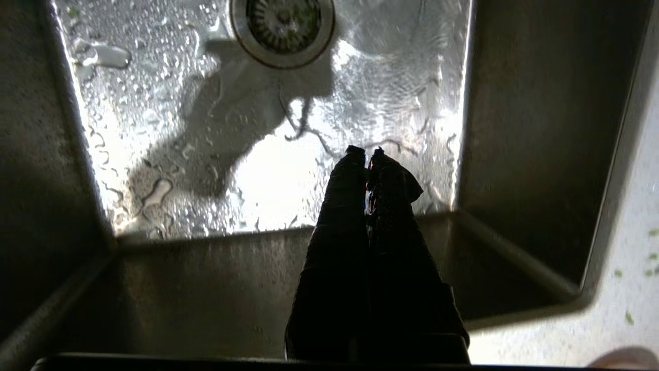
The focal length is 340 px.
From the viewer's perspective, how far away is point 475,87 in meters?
0.390

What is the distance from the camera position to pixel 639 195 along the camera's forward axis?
300mm

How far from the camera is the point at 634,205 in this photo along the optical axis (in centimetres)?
30.1

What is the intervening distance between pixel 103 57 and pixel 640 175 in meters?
0.521

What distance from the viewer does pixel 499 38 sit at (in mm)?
346

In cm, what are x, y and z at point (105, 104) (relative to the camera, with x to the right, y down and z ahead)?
(-24.4, -9.2, 35.8)

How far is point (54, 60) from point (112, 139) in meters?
0.089

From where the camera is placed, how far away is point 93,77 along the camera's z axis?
0.347m

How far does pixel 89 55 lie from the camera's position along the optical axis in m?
0.340

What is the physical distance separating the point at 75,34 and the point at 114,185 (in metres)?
0.159

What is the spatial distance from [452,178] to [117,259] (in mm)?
418

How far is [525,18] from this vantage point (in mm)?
313

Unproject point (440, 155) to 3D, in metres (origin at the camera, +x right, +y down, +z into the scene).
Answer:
(0.139, -0.045, 0.436)

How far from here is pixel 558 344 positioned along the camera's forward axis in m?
0.339

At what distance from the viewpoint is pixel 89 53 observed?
34.0cm

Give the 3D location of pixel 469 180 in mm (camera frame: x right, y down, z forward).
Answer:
(170, -13, 418)
